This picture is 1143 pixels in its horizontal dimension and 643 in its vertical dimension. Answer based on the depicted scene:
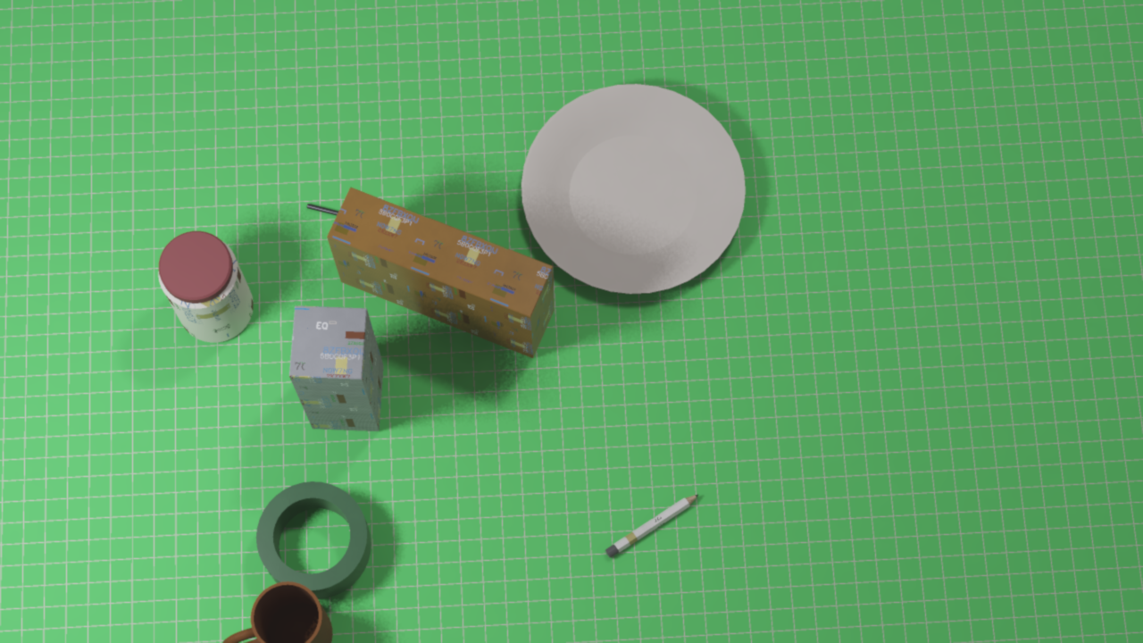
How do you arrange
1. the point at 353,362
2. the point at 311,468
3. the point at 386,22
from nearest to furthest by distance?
the point at 353,362 → the point at 311,468 → the point at 386,22

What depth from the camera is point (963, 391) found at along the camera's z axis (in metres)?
2.290

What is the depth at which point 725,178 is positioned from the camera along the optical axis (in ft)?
7.685

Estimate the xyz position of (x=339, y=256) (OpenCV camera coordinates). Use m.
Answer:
(-0.232, -0.065, 2.238)

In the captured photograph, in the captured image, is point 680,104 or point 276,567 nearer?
point 276,567

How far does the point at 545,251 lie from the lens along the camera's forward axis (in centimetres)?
231.0

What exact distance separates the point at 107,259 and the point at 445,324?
0.361 m

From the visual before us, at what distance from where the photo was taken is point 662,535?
224.6 cm

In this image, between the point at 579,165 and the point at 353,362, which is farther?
the point at 579,165

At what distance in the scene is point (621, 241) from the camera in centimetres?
233.5

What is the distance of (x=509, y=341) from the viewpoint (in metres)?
2.277

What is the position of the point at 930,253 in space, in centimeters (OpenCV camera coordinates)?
(37.5, -7.1, 233.5)

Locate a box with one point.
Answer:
[337, 368]

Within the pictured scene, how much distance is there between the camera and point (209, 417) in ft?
7.490

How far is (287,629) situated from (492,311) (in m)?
0.376

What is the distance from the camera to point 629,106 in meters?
2.368

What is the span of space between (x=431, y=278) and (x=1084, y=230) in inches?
27.40

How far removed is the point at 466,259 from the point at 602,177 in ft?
0.782
